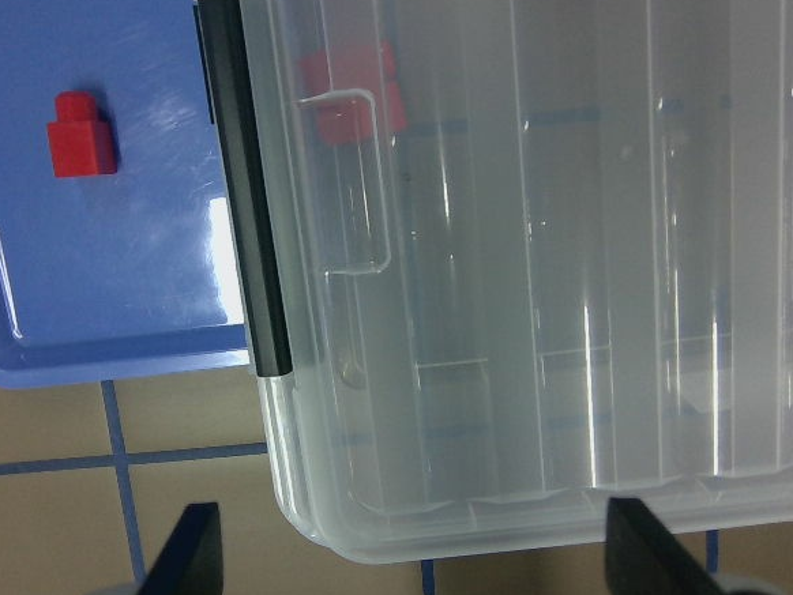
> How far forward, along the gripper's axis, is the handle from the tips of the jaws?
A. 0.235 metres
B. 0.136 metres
B. 0.136 metres
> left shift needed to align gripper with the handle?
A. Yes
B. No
A. Yes
